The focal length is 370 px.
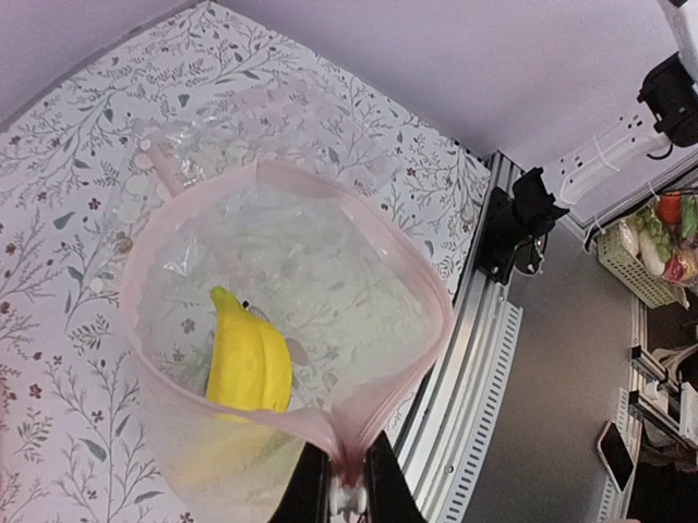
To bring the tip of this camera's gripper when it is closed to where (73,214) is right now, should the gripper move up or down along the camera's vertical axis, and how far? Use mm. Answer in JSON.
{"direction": "up", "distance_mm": 105}

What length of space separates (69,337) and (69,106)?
35.3 centimetres

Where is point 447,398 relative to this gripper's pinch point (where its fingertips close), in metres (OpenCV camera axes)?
(0.134, 0.134, 0.359)

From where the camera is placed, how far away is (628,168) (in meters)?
0.59

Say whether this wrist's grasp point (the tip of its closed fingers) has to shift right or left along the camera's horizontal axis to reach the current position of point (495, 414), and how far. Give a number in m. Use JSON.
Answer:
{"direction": "right", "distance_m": 0.213}

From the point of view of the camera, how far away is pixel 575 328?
600 millimetres

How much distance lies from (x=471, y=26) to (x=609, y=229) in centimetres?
53.2

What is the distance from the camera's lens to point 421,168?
0.61m

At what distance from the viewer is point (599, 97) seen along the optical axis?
0.55 m

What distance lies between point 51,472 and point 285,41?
2.538ft

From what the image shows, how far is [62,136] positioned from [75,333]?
0.29 metres

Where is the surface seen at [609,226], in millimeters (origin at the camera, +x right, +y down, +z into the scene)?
(597, -69, 696)

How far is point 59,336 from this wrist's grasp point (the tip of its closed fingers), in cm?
38.7

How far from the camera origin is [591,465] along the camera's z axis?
1.603 feet

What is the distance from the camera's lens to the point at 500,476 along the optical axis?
428mm

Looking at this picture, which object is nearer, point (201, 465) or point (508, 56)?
point (201, 465)

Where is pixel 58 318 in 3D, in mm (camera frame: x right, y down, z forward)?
(-319, 69, 325)

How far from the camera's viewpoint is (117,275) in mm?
371

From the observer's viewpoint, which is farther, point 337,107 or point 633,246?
point 633,246

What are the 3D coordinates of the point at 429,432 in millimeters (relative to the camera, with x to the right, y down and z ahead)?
(105, 221, 426)

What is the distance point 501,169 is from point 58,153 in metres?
0.78

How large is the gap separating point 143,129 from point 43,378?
1.165 ft

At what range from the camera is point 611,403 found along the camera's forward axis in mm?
562

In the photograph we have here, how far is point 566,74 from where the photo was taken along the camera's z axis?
1.780ft

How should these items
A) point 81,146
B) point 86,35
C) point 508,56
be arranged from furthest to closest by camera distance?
point 508,56
point 86,35
point 81,146

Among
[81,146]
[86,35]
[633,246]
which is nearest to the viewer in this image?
[81,146]

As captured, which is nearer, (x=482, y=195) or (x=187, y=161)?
(x=187, y=161)
